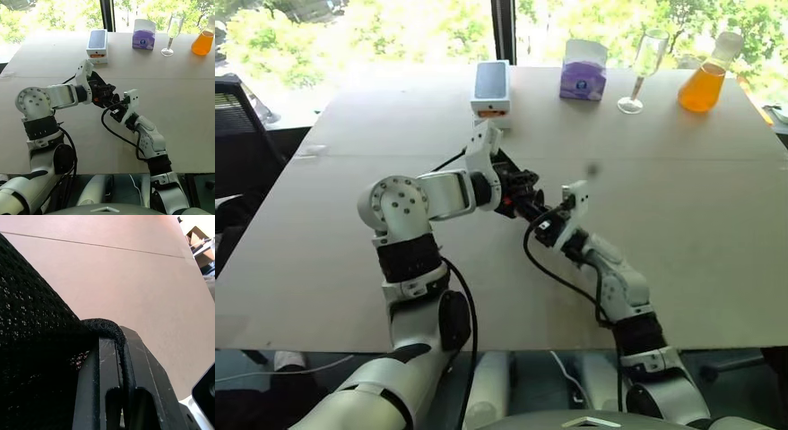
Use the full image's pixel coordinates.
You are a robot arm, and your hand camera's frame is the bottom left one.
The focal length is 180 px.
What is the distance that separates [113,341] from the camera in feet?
0.231

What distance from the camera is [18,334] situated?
7.3cm

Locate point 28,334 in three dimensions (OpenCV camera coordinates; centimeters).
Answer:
(-3.3, 0.5, 7.3)

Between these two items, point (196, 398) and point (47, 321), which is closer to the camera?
point (47, 321)

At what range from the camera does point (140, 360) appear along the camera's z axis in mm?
63

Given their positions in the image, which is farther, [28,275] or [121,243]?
[121,243]

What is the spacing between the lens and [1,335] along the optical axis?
0.236 feet

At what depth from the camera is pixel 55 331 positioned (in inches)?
2.91

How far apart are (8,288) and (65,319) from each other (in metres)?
0.026

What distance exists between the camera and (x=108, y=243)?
0.307 m

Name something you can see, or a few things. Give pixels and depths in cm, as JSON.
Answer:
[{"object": "black drawstring pouch", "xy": [9, 349], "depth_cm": 7.4}]

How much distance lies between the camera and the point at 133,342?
0.230 ft

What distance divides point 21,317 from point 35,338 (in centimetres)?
1.1

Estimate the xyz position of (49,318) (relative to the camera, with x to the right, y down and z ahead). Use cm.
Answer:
(-2.4, -0.2, 7.2)

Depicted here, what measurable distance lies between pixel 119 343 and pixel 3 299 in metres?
0.050

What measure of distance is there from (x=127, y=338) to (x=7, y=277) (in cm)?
5.3

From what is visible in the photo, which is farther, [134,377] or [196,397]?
[196,397]

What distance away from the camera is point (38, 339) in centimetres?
7.5
